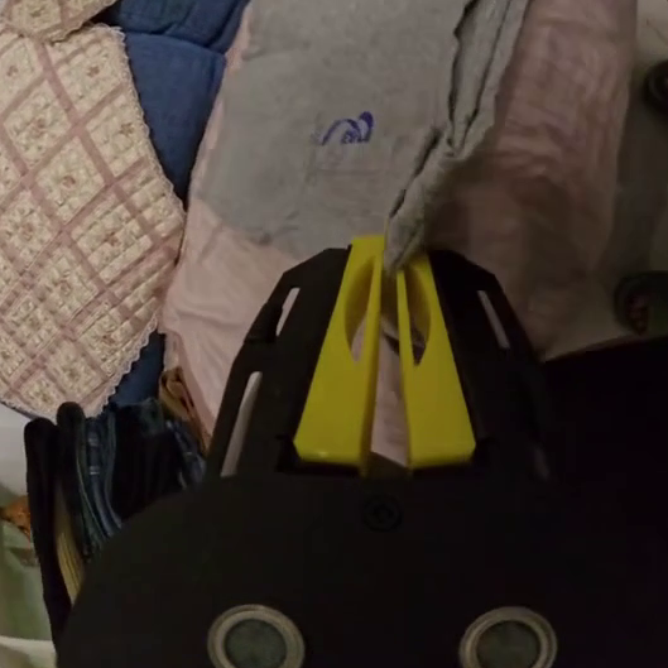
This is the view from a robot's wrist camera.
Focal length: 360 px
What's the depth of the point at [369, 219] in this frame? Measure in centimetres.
Approx. 37.0 cm

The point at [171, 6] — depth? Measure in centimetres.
Approx. 63.4 cm

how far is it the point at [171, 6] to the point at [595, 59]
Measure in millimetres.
Approx. 1033 mm

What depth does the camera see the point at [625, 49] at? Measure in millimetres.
Approx. 233 mm

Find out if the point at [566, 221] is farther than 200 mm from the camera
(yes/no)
Yes

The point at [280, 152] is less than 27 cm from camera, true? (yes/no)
No

